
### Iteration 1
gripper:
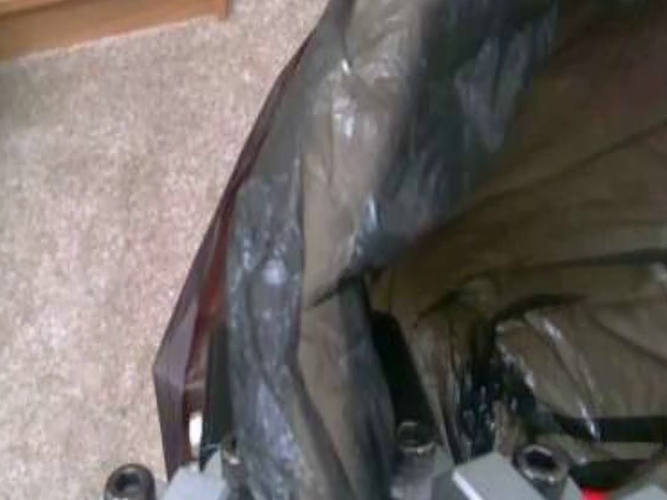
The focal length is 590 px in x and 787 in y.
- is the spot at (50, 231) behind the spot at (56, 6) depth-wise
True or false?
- false
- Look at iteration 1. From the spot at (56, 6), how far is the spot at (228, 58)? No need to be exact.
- 224 millimetres

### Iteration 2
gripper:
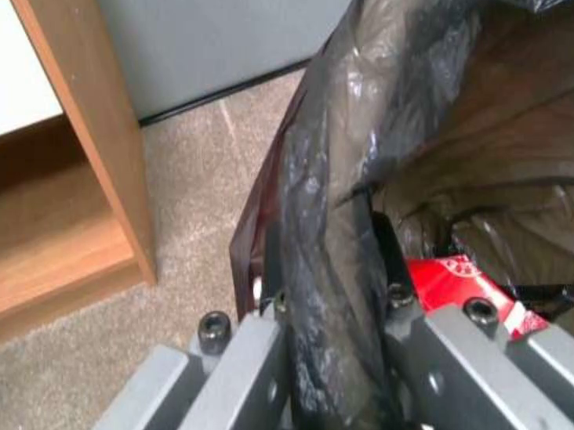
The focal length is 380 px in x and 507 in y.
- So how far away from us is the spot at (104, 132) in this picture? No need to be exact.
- 501 millimetres

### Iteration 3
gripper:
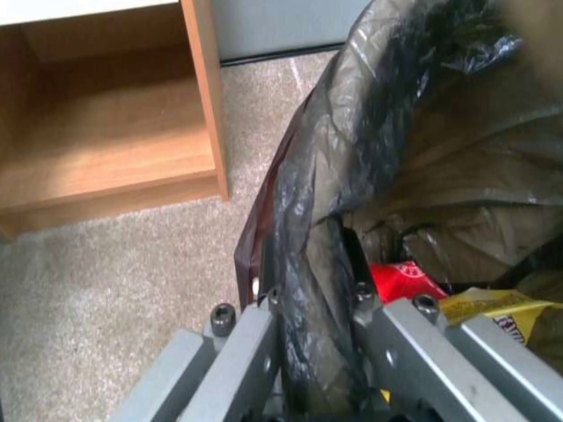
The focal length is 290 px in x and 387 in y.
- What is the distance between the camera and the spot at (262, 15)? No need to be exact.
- 669 millimetres
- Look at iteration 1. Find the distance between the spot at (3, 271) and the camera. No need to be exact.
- 577 millimetres
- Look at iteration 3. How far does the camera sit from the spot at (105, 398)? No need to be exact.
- 403 millimetres

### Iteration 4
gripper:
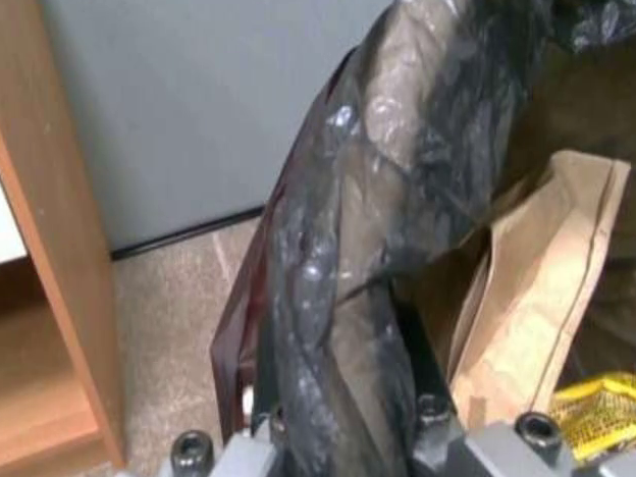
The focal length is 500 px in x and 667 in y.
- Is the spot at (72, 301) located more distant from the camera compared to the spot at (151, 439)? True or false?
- false
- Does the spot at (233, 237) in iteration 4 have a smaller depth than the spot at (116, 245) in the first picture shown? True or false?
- false
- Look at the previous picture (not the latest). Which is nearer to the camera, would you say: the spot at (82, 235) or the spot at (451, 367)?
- the spot at (451, 367)
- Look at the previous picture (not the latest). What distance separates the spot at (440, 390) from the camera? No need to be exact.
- 71 millimetres
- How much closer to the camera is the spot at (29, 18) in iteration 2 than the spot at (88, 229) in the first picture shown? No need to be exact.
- 275 millimetres
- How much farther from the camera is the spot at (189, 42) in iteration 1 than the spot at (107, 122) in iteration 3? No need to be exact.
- 184 millimetres
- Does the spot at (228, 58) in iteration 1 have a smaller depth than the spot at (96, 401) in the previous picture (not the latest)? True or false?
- false
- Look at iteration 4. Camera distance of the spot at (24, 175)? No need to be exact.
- 406 millimetres
